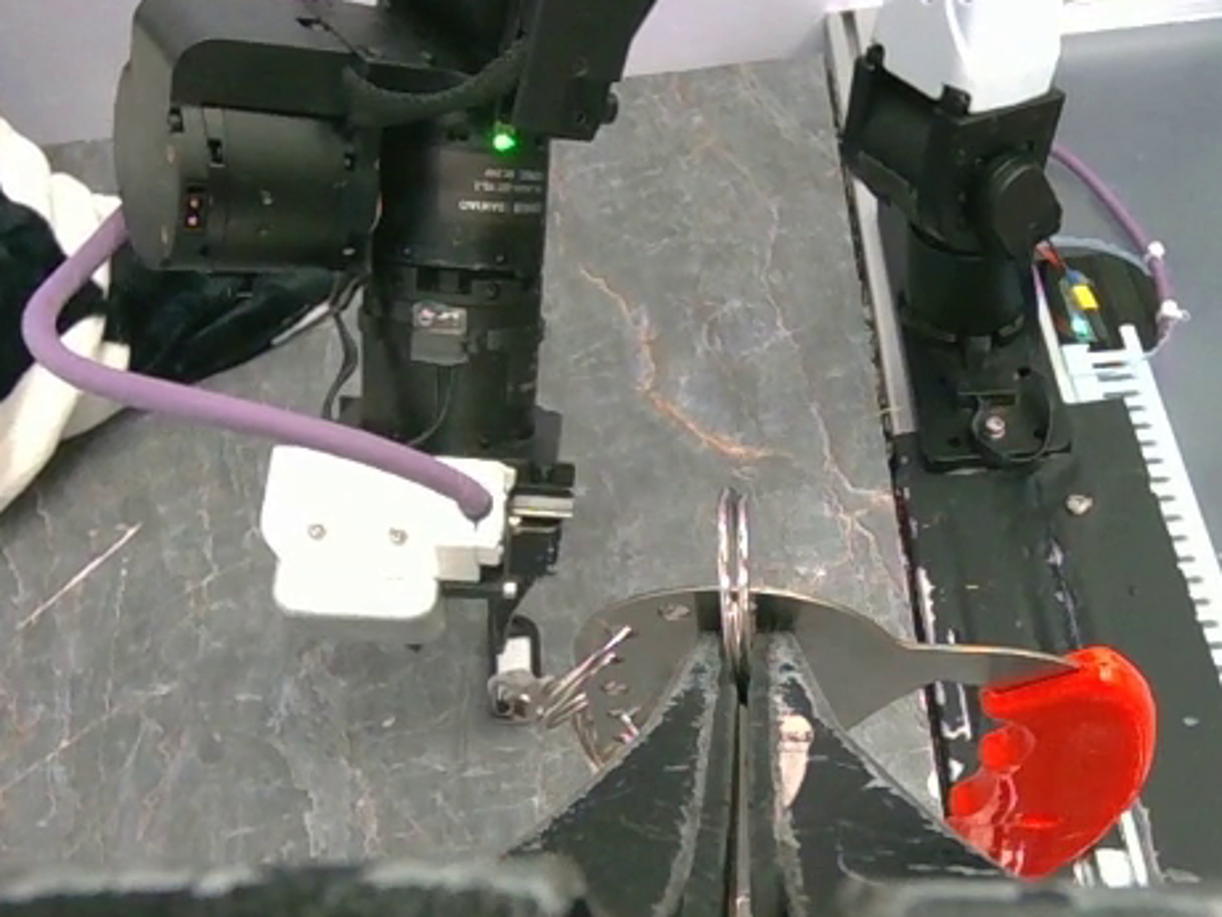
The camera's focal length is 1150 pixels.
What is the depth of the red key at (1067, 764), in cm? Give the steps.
Physical size ≈ 2.5 cm
Edge pixels: (984, 737), (1140, 788)
Size in pixels = sqrt((1140 - 984)^2 + (788 - 737)^2) = 164 px
Distance from the camera = focal length * physical size / size in pixels = 1150 * 2.5 / 164 = 17.5 cm
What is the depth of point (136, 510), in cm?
56.6
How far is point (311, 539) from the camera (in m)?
0.29
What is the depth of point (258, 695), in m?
0.49
